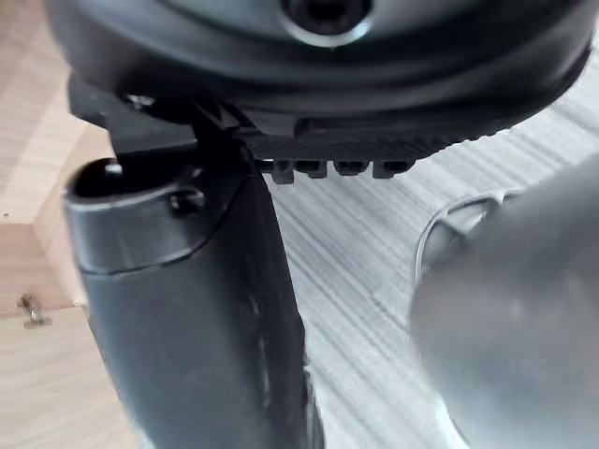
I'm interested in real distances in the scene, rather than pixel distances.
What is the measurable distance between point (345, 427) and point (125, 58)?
0.749 metres

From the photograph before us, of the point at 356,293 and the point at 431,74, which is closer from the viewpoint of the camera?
the point at 431,74

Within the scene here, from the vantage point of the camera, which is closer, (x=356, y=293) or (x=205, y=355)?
(x=205, y=355)

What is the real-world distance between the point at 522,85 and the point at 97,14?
62 millimetres

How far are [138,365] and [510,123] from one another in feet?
0.282

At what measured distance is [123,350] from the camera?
47 millimetres

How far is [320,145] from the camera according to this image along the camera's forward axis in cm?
6.4

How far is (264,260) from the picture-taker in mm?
53

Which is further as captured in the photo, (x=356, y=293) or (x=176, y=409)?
(x=356, y=293)

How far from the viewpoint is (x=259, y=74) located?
39mm

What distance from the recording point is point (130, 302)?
44 millimetres

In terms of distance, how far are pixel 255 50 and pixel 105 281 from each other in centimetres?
4.0

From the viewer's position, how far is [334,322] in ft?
2.107

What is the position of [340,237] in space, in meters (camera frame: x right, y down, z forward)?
(0.080, 0.016, 0.651)

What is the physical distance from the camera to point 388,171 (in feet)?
0.333

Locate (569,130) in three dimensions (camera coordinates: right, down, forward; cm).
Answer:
(49.1, -18.7, 51.8)

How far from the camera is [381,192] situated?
625mm

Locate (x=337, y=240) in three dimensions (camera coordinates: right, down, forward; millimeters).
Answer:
(74, 25, 653)

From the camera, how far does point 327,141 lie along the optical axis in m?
0.062

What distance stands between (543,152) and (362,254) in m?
0.393

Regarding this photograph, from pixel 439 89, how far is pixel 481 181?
61.8 cm
